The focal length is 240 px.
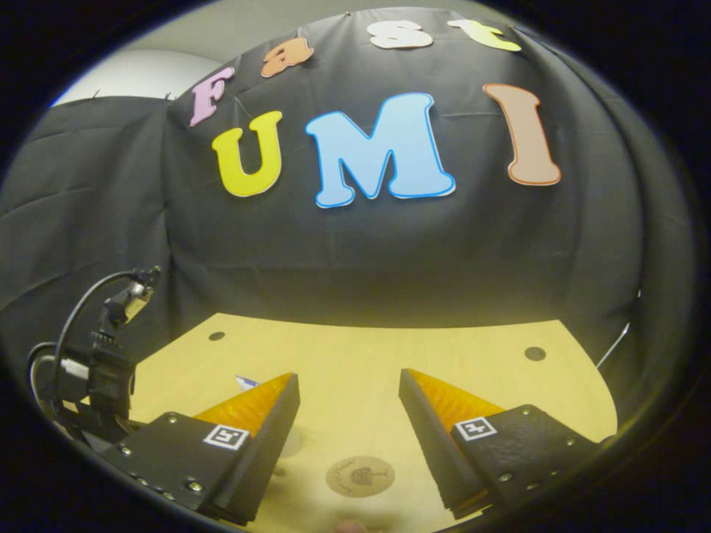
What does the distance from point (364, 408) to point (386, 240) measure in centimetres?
42.2

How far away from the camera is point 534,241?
438 millimetres

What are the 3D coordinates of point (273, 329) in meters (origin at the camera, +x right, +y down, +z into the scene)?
(-0.242, 0.213, 0.655)

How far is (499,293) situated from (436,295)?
0.16 m

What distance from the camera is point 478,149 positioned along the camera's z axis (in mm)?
413

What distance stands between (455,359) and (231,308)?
79.9cm

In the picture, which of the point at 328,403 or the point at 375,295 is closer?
the point at 328,403

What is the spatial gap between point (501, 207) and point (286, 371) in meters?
0.62

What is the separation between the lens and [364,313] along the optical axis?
2.159 feet

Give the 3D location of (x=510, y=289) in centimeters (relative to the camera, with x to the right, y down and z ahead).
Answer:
(38.1, 5.9, 49.2)

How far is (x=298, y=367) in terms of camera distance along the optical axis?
473 mm

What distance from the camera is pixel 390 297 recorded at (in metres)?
0.61

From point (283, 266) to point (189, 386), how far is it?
19.02 inches

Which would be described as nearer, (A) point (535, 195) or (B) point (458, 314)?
(A) point (535, 195)

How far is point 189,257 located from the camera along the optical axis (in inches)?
32.48

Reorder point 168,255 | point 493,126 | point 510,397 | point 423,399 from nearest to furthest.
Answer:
point 423,399 → point 510,397 → point 493,126 → point 168,255

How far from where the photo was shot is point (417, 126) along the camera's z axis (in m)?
0.45

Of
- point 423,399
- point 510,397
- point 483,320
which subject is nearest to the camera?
point 423,399

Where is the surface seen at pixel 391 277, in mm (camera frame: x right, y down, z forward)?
(91, 30, 597)

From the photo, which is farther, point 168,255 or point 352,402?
point 168,255

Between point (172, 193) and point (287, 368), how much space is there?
0.95 meters

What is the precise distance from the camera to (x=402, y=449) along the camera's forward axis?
0.788ft

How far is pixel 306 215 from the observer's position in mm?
654
